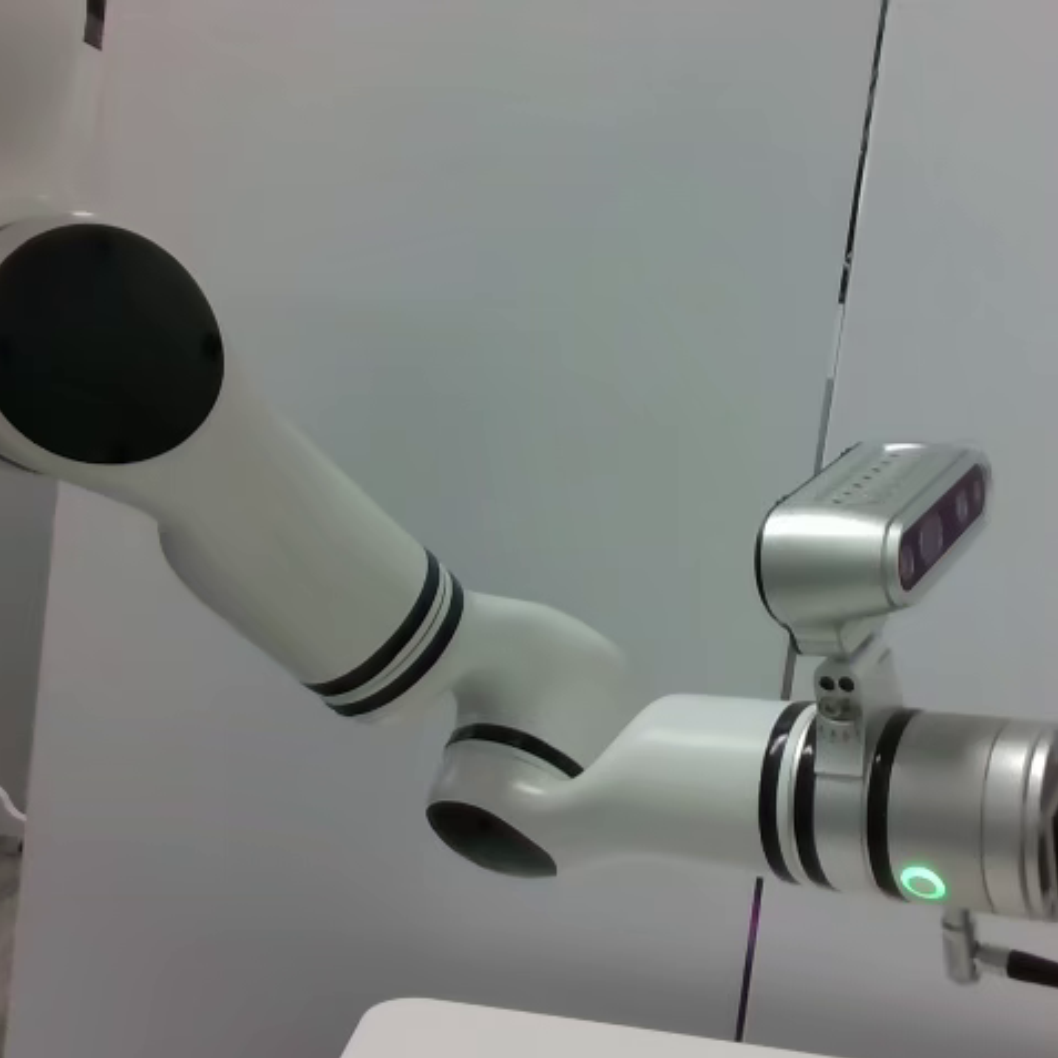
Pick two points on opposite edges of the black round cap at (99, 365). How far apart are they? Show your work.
Physical size: about 5.9 cm
Endpoints: (99, 225), (99, 462)
Apparent size = 462 - 225 = 237 px
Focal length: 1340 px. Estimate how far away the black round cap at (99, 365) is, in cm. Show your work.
Depth = focal length * physical size / apparent size = 1340 * 5.9 / 237 = 33.4 cm
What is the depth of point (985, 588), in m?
0.695
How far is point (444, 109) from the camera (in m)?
0.689
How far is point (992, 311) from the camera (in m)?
0.677
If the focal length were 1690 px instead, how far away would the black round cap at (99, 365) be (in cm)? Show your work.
Depth = focal length * physical size / apparent size = 1690 * 5.9 / 237 = 42.1 cm
